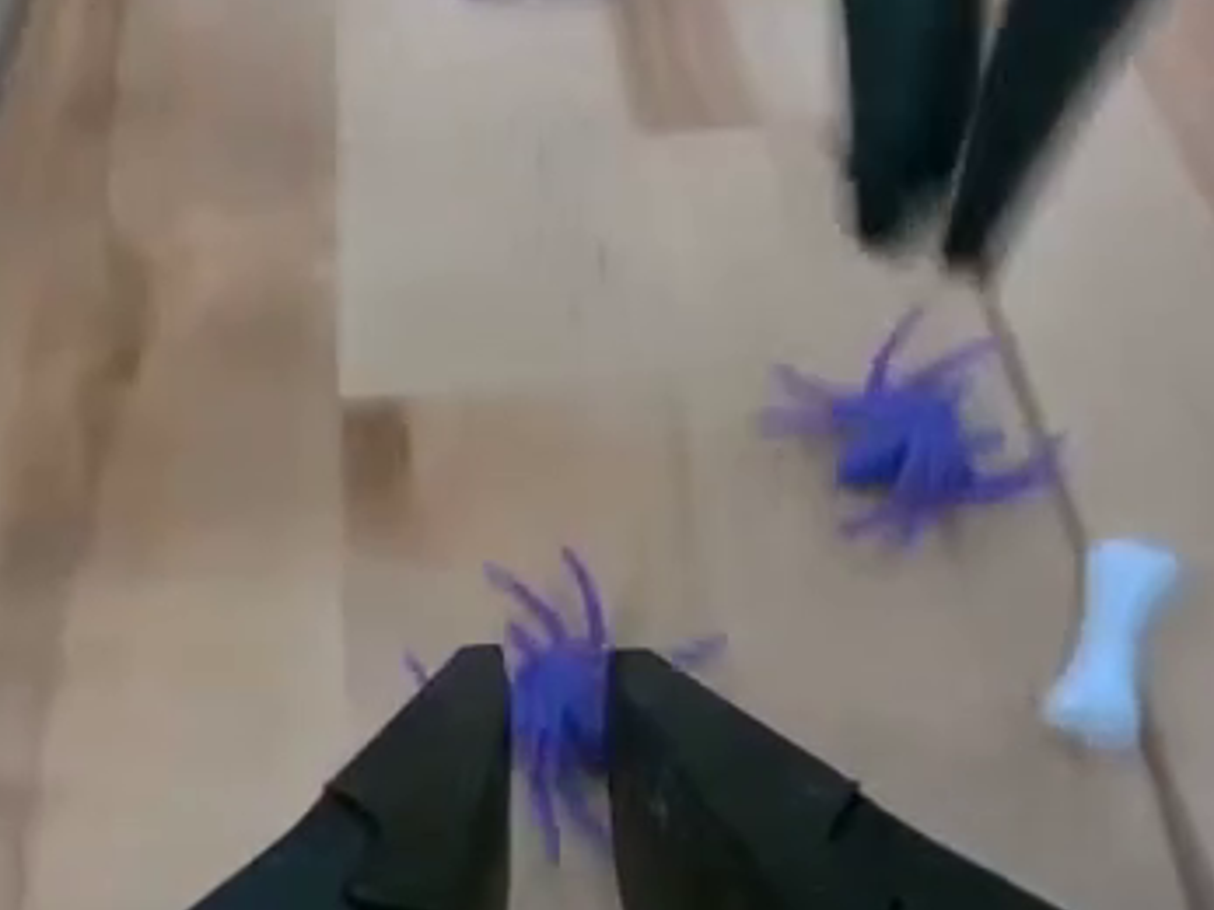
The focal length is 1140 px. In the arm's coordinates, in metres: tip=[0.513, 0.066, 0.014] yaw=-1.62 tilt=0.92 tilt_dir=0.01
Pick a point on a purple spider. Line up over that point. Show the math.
Purple spider: at (554, 680)
Going straight down, the gripper lands at: (563, 754)
Error right in the picture ≈ 0.000 m
Error up in the picture ≈ 0.009 m
Picture right, in the arm's axes = (cos(yaw), sin(yaw)) = (cos(-1.62), sin(-1.62)) = (-0.049, -0.999)
Picture up, in the arm's axes = (-sin(yaw), cos(yaw)) = (0.999, -0.049)
Move = error right * picture right + error up * picture up = 0.000 * (-0.049, -0.999) + 0.009 * (0.999, -0.049) = (0.009, 0.000) m
Target = tip + move = (0.513, 0.066) + (0.009, 0.000) = (0.522, 0.066) m
Length of the move = sqrt(0.009^2 + 0.000^2) = 0.009 m
Already lined up (within 0.02 m)? 0.009 < 0.02, so yes
